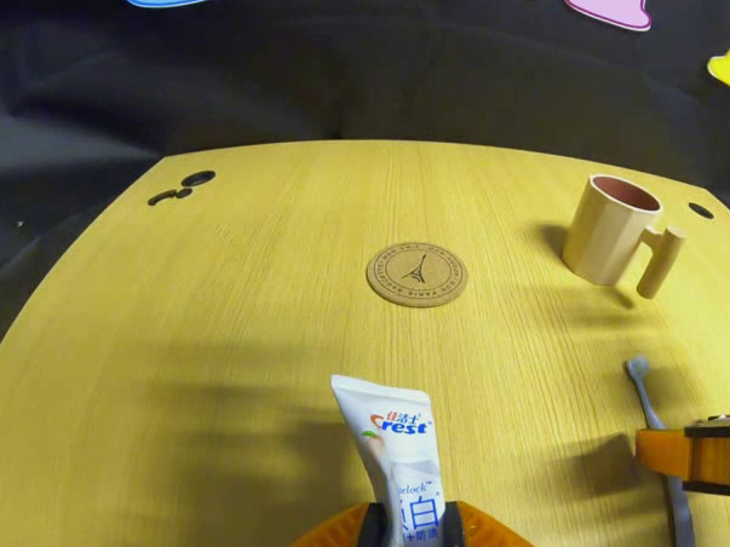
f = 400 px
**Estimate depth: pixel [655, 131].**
That's 0.48 m.

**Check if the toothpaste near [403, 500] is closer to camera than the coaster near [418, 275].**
yes

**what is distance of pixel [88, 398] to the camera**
Maybe 0.24 m.

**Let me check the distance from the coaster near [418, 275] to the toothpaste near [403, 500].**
Looks like 0.25 m.

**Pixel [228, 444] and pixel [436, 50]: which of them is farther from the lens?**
Pixel [436, 50].

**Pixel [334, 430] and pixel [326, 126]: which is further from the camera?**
Pixel [326, 126] is the farther one.

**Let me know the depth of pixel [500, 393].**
About 0.24 m.

